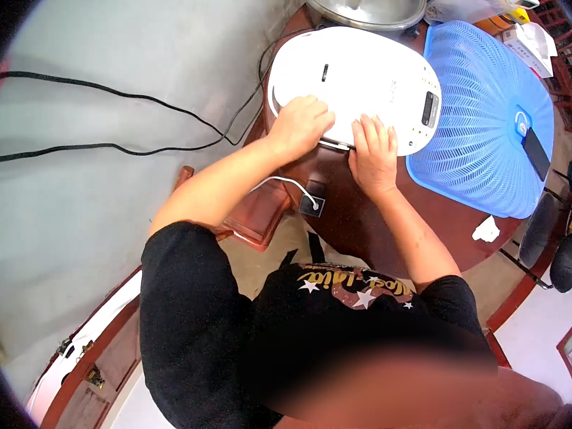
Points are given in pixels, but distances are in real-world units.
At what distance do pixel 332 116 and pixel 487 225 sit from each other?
68.6 cm

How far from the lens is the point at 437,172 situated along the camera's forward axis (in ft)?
1.430

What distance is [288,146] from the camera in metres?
0.315

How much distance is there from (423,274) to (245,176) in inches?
12.91

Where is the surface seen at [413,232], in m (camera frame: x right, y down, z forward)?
(0.221, 0.032, 0.336)

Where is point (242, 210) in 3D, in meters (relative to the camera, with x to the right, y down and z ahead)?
(-0.196, -0.017, 0.967)

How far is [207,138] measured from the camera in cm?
62.5

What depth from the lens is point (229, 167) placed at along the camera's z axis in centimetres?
30.6

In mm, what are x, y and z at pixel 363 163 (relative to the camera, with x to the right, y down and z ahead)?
(133, -90, 358)

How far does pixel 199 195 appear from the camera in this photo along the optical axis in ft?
0.961

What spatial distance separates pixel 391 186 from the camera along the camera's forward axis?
36.9 cm

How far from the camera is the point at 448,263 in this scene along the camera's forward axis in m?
0.289

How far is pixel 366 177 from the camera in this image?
371 mm

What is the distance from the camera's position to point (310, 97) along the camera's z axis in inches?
12.02
